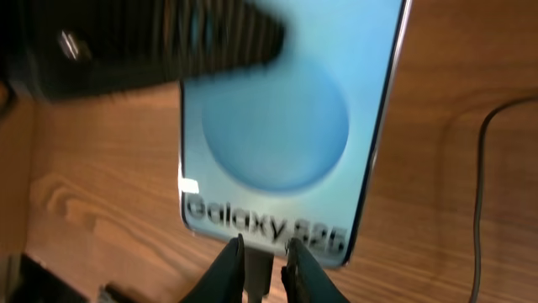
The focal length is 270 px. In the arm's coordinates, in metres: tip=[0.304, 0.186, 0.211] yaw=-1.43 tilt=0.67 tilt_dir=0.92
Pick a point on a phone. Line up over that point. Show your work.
Phone: pixel (282, 119)
Where the gripper would land: (277, 244)
Error right in the picture ≈ 0.005 m
Error up in the picture ≈ 0.046 m
Picture right, in the arm's axes = (cos(yaw), sin(yaw)) = (cos(-1.43), sin(-1.43)) = (0.140, -0.990)
Picture up, in the arm's axes = (-sin(yaw), cos(yaw)) = (0.990, 0.140)
Move = error right * picture right + error up * picture up = 0.005 * (0.140, -0.990) + 0.046 * (0.990, 0.140) = (0.046, 0.001) m
New position = tip + move = (0.304, 0.186) + (0.046, 0.001) = (0.350, 0.187) m
Length of the move = sqrt(0.046^2 + 0.001^2) = 0.046 m
Lined up before moving (within 0.02 m)? 0.046 >= 0.02, so no
